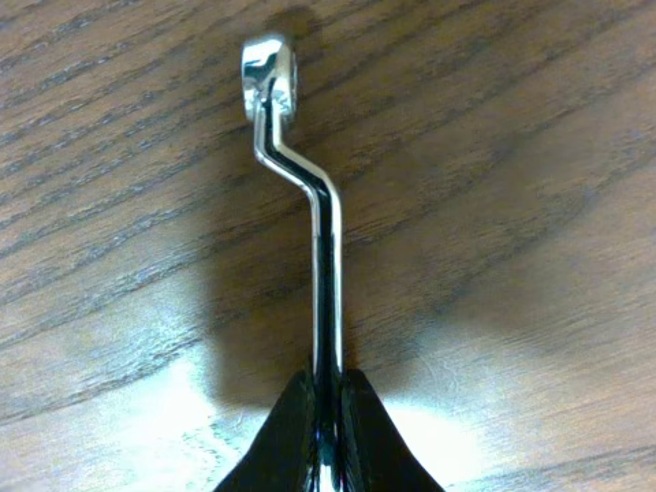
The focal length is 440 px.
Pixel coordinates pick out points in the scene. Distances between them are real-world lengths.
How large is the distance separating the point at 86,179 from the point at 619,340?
4.55 inches

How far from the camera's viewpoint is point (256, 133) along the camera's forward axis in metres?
0.08

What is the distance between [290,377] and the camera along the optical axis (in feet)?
0.32

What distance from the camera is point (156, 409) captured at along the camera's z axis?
98mm

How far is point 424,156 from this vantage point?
86 mm

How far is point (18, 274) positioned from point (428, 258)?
85mm

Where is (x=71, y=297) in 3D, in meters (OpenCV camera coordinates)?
(-0.054, 0.011, 0.092)

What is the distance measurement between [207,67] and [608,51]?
0.07 metres

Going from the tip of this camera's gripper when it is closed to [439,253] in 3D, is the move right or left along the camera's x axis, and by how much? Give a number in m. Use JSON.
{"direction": "right", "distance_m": 0.024}

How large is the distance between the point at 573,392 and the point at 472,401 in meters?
0.02

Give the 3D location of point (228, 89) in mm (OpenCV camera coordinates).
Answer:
(-19, -30, 83)

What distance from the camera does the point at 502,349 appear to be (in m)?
0.10

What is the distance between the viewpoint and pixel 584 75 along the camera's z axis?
0.272 ft

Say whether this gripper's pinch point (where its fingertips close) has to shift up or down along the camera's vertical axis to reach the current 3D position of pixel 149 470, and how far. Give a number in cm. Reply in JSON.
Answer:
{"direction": "down", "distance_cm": 1.8}

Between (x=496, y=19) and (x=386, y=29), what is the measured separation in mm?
20

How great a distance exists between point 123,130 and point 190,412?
0.202 ft

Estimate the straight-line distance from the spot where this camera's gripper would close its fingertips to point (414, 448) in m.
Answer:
0.02

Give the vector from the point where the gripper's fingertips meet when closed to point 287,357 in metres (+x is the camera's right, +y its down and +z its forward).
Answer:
(-0.008, -0.010, 0.000)

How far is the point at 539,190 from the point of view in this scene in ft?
0.29

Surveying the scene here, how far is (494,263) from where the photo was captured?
9.1cm

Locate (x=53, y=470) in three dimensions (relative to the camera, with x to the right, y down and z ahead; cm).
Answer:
(-6.4, 5.2, 10.2)

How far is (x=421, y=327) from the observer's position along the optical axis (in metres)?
0.09
